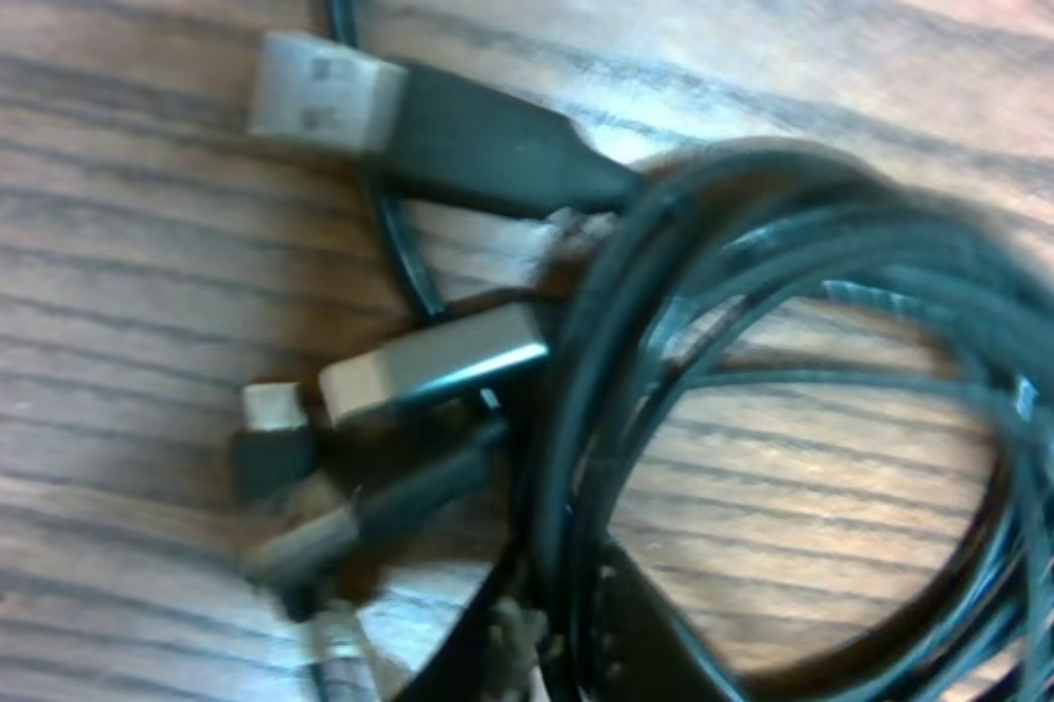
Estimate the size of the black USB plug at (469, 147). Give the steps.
True span ≈ 5.0 cm
Edges: (259, 78), (627, 200)
Span in the image = √((627 - 259)² + (200 - 78)²) = 388 px
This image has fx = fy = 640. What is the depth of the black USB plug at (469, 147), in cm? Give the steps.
Distance = focal length × true span / span in the image = 640 × 5.0 / 388 = 8.2 cm
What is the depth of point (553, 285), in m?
0.096
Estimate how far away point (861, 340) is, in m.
0.109
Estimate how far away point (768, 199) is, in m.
0.096
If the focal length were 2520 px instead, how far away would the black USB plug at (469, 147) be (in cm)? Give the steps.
Distance = focal length × true span / span in the image = 2520 × 5.0 / 388 = 32.5 cm
